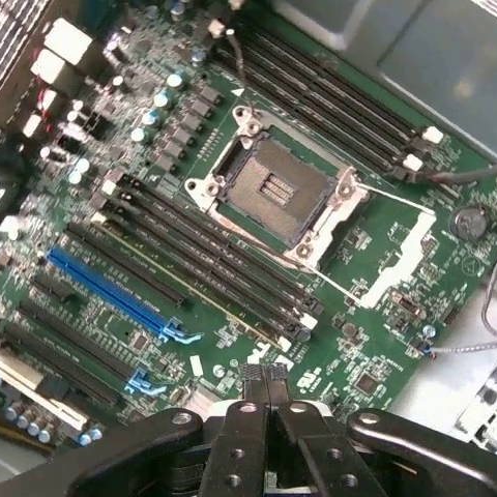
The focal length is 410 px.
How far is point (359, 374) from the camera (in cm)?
27.1
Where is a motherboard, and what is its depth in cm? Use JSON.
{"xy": [222, 216], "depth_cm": 26.6}
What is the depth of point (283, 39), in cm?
25.6
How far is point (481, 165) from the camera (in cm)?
26.1
